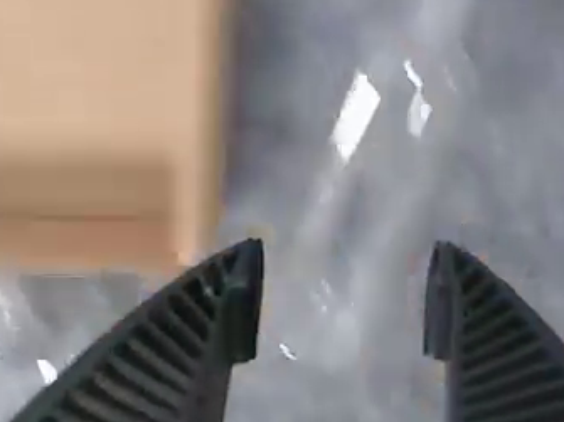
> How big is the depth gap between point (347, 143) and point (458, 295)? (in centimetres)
~11.3 cm
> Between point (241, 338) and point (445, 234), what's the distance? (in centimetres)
~12.6 cm
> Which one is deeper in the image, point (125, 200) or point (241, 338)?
point (125, 200)
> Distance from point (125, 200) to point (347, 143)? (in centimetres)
~7.1 cm
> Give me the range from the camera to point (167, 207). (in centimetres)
~23.9 cm
